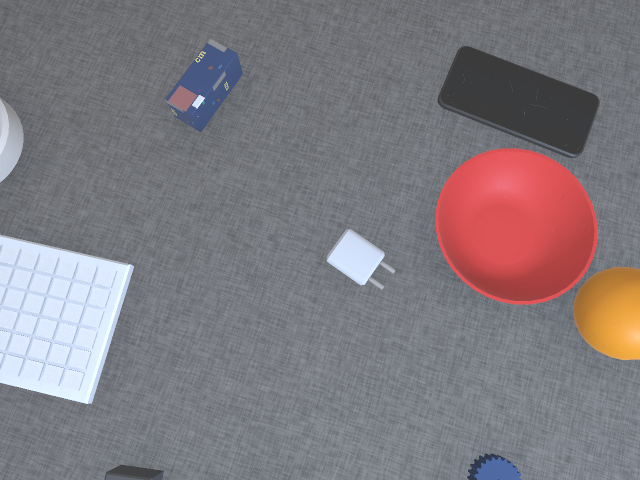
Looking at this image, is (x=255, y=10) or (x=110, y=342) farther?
(x=255, y=10)

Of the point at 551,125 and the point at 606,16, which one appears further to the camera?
the point at 606,16

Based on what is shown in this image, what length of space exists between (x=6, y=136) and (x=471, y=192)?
0.452 metres

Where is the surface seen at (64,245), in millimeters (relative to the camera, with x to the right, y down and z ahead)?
(-249, 5, 537)

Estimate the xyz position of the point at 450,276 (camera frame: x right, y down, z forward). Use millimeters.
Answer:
(126, 35, 529)

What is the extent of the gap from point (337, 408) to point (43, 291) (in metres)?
0.292

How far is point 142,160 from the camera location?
1.826 ft

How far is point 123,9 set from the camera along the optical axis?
59.6cm

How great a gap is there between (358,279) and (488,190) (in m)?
0.157

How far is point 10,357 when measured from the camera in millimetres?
496

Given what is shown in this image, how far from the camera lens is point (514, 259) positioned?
52.9 cm

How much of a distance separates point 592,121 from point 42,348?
57.3 centimetres

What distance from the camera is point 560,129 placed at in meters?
0.554

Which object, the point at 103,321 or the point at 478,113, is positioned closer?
the point at 103,321

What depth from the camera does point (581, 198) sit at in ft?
1.659

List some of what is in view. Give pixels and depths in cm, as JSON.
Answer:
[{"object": "box", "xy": [205, 85], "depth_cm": 53.1}, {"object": "bowl", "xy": [516, 226], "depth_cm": 53.6}]

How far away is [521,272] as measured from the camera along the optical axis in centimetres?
52.4

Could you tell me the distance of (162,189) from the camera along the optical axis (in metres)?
0.550
